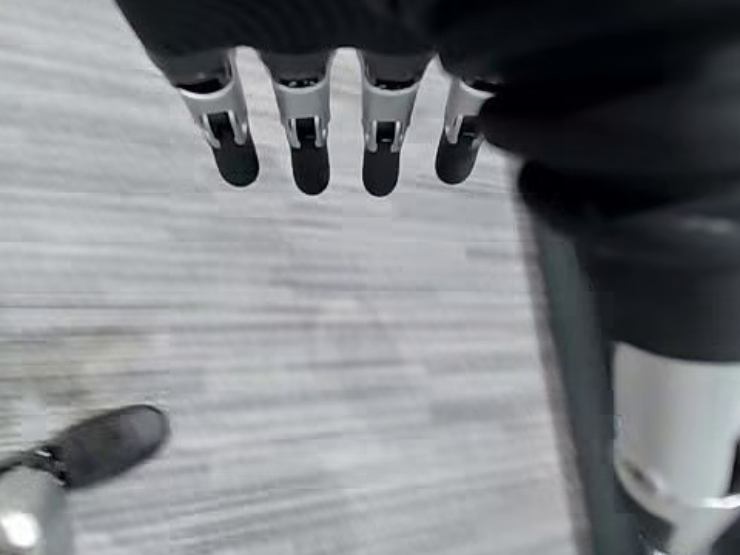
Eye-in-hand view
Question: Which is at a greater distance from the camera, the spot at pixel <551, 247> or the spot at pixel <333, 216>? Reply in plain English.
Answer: Out of the spot at pixel <551, 247> and the spot at pixel <333, 216>, the one further from the camera is the spot at pixel <551, 247>.

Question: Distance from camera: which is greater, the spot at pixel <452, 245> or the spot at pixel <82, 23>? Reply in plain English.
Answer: Comparing how far the spot at pixel <452, 245> and the spot at pixel <82, 23> are from the camera, the farther is the spot at pixel <452, 245>.

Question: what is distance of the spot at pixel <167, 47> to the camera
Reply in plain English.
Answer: Looking through the camera, the spot at pixel <167, 47> is about 3.6 inches away.

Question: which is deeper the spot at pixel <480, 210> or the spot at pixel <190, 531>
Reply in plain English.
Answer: Of the spot at pixel <480, 210> and the spot at pixel <190, 531>, the one sitting further away is the spot at pixel <480, 210>.

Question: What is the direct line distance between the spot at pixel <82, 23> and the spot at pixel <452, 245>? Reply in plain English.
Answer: The spot at pixel <82, 23> and the spot at pixel <452, 245> are 23.1 inches apart.

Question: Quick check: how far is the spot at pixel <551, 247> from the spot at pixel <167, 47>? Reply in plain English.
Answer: The spot at pixel <167, 47> lies at a distance from the spot at pixel <551, 247> of about 32.4 inches.

